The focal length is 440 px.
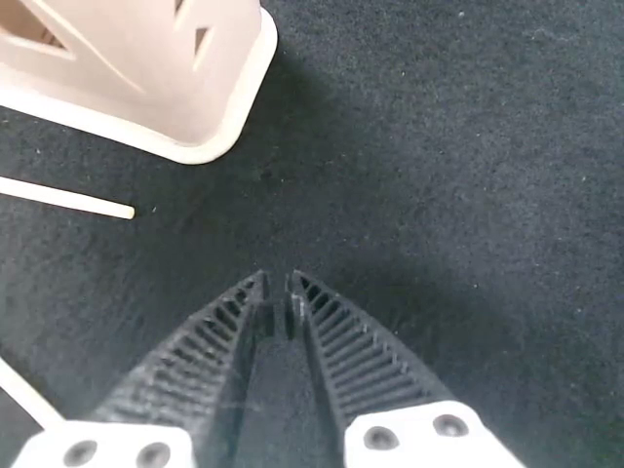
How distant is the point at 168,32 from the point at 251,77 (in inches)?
2.24

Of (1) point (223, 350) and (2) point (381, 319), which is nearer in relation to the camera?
(1) point (223, 350)

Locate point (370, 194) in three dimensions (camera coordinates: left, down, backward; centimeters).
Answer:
(-1.8, -1.5, -16.2)

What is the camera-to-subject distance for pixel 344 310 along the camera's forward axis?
0.113m

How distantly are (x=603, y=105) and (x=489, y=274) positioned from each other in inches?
3.06

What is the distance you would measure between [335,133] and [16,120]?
13.2 cm

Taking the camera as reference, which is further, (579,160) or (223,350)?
(579,160)

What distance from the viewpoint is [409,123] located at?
6.60 inches

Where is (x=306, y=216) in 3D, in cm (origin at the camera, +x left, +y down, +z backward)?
(0.5, -0.6, -16.2)

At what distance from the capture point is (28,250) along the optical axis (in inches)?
6.56

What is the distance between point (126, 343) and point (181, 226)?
45 mm

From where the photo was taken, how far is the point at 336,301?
11.6 cm

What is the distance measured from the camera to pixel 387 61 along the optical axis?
17.4 cm

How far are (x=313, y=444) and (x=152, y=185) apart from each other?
11.0cm

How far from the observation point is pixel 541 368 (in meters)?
0.144

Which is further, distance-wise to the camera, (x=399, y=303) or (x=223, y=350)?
(x=399, y=303)

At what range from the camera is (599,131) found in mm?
161

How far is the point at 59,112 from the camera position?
178 mm

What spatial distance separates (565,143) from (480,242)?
49 mm

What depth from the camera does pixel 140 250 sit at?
16.3 centimetres

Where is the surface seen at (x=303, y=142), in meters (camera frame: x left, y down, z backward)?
(0.006, -0.035, -0.169)
